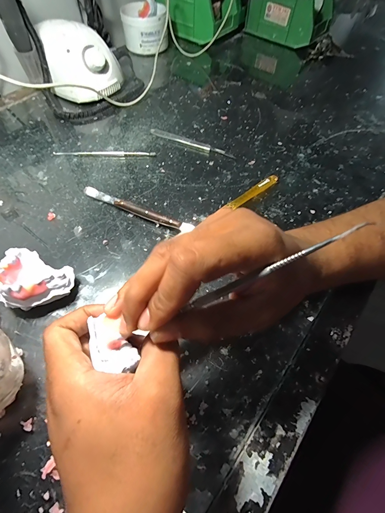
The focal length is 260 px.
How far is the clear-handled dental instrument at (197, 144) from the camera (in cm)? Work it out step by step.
Edge pixels: (150, 130), (234, 157)
Actual span ≈ 13.3 cm
Span in the image = √((234 − 150)² + (157 − 130)²) = 88 px
Distance = focal length × actual span ÷ span in the image = 260 × 13.3 ÷ 88 = 39.3 cm
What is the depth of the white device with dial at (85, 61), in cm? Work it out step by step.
Edge pixels: (62, 19), (86, 103)
Actual span ≈ 14.5 cm
Span in the image = √((86 − 62)² + (103 − 19)²) = 87 px
Distance = focal length × actual span ÷ span in the image = 260 × 14.5 ÷ 87 = 43.3 cm
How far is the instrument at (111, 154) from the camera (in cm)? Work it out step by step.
Edge pixels: (52, 152), (156, 155)
Actual span ≈ 14.8 cm
Span in the image = √((156 − 52)² + (155 − 152)²) = 104 px
Distance = focal length × actual span ÷ span in the image = 260 × 14.8 ÷ 104 = 37.0 cm
